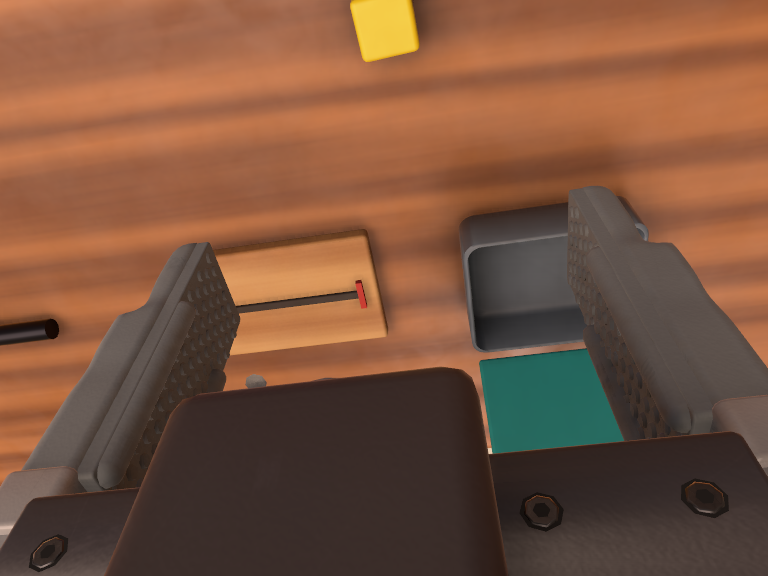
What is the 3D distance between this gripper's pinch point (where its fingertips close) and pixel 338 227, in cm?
23.2

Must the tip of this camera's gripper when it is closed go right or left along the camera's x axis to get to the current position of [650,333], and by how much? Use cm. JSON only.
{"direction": "right", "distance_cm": 4.4}

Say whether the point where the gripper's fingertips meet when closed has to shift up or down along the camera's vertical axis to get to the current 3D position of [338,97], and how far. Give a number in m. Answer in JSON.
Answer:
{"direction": "up", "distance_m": 0.103}

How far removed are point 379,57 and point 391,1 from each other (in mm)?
27

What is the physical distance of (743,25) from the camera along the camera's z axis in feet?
1.009

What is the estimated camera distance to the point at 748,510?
0.061 m

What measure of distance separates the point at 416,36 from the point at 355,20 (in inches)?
1.23

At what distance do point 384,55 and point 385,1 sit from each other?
0.082ft

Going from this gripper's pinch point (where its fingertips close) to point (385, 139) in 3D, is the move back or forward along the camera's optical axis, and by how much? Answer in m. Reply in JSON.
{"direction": "forward", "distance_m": 0.190}

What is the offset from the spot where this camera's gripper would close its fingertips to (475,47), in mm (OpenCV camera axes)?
(49, -125, 158)

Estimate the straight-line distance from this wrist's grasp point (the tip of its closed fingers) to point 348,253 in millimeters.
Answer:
227

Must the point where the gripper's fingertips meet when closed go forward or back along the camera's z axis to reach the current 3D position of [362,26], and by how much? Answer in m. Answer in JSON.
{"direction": "forward", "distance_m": 0.125}

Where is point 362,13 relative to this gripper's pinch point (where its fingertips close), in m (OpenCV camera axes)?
(-0.012, -0.126, 0.121)

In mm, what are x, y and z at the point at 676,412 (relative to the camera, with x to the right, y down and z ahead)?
(44, 19, 86)

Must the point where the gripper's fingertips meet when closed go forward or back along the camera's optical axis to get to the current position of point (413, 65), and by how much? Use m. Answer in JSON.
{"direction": "forward", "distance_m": 0.164}

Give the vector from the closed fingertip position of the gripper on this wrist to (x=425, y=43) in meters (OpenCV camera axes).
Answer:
(0.021, -0.127, 0.157)

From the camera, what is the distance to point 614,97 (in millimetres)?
331

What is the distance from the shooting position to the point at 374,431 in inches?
2.00

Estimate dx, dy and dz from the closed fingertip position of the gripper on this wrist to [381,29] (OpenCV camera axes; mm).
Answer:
(-3, -120, 125)

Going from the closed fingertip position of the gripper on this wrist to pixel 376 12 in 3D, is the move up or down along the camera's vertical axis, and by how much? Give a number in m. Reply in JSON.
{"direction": "up", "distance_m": 0.126}
